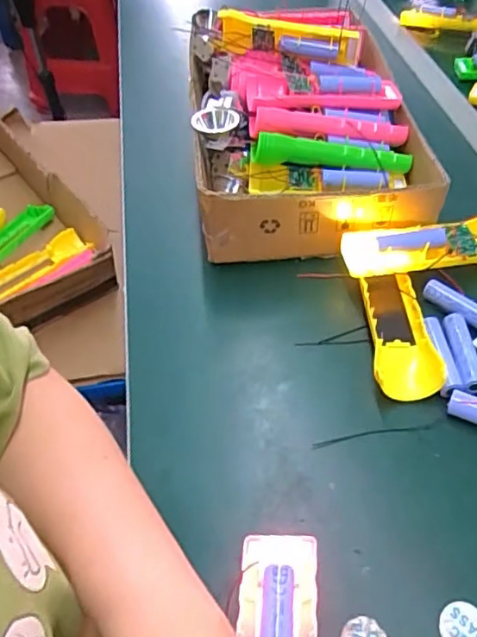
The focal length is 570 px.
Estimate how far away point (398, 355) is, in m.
0.444
